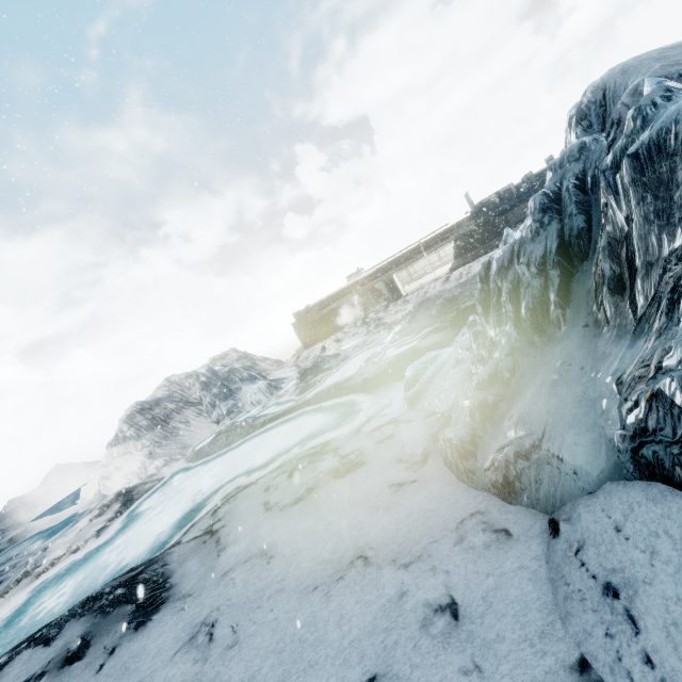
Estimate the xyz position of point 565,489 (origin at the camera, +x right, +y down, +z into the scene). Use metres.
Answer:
(2.89, 1.91, 4.39)

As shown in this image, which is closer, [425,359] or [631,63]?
[631,63]

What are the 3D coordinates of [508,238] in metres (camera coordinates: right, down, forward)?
(5.18, -3.17, 10.52)

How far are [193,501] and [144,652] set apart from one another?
9.04 m

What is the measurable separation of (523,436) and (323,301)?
1559 inches

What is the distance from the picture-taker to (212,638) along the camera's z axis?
5.59 m

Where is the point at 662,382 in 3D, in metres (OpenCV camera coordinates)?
(3.03, 0.39, 3.22)

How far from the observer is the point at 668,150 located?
355cm

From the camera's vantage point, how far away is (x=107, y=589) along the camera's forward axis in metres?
8.30

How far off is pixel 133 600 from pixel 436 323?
18097 millimetres

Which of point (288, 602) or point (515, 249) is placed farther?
point (515, 249)

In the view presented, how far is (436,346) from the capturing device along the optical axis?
14500 millimetres

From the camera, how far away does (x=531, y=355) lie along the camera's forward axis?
5.69 meters

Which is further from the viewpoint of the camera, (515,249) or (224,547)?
(224,547)

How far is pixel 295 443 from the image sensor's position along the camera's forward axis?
47.4 ft

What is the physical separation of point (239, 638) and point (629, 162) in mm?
8428

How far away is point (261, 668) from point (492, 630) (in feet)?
10.7

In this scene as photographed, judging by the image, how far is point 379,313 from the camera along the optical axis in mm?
37969

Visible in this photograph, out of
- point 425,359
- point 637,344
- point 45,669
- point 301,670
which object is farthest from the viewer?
point 425,359

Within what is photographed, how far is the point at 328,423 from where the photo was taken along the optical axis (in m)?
14.7

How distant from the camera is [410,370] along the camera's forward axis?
472 inches

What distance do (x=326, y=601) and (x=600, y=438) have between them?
4466mm

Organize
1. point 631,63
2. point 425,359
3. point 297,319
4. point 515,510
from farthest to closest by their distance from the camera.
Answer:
point 297,319
point 425,359
point 631,63
point 515,510
